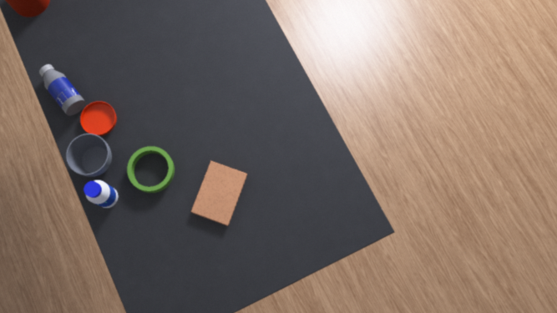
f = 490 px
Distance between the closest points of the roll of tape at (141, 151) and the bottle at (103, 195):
4 centimeters
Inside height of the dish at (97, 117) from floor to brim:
1 centimeter
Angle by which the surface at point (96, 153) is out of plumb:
90 degrees
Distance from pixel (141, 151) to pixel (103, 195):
13 centimeters
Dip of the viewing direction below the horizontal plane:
76 degrees
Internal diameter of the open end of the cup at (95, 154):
8 centimeters
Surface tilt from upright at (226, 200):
90 degrees
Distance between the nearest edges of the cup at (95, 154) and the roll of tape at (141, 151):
3 centimeters
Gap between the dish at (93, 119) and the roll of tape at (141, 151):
8 centimeters
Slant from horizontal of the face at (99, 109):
0 degrees
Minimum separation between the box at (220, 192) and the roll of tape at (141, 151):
6 centimeters
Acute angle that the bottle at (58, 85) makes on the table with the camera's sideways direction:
49 degrees
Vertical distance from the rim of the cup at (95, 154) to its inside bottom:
5 centimeters
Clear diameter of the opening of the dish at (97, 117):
7 centimeters
